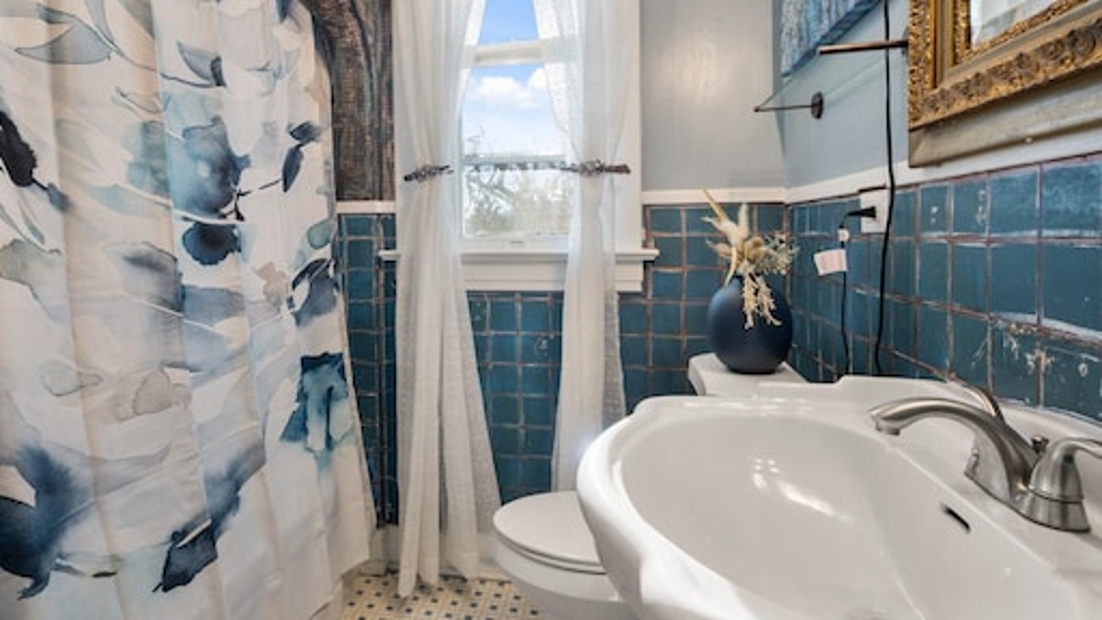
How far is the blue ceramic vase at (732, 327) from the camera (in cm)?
137.1
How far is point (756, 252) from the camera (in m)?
1.42
